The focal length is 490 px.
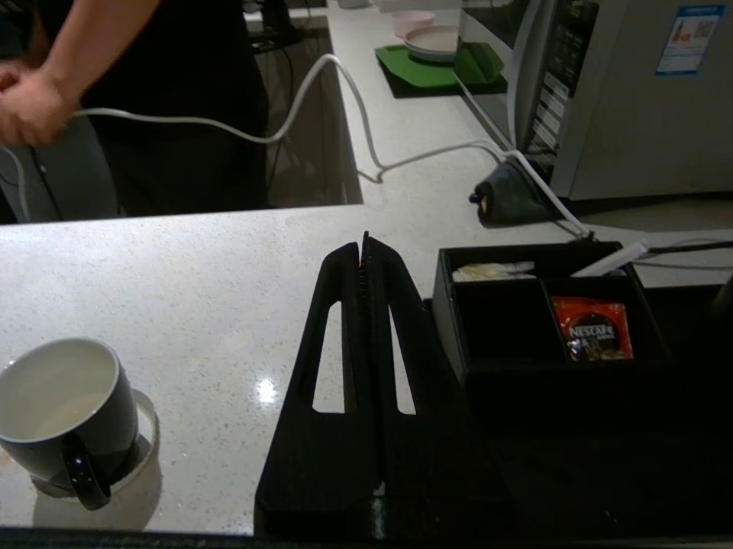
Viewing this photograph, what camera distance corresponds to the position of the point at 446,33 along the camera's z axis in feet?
3.624

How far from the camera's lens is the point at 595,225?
61.0 centimetres

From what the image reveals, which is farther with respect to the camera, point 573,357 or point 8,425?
point 573,357

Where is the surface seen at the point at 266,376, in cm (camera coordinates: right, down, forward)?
(-9.1, 9.3, 43.9)

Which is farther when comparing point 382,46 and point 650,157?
point 382,46

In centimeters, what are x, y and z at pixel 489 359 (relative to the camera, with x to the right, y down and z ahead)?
(10.7, 7.5, 44.3)

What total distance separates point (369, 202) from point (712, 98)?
393mm

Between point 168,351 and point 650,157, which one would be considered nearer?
point 168,351

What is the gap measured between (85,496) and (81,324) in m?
0.248

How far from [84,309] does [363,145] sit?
48.2cm

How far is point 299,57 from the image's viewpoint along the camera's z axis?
1494 mm

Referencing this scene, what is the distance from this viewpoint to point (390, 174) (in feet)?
2.342

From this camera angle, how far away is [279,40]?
138.8 cm

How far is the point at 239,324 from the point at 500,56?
1.787ft

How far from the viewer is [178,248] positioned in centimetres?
58.1

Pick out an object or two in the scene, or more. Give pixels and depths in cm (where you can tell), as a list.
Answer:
- pale plate [430, 42]: 108.3 cm
- green mat [434, 72]: 99.9 cm
- red packet [591, 329]: 41.5 cm
- cable [303, 94]

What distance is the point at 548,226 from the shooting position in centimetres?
60.7

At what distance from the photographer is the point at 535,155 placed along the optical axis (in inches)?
25.20
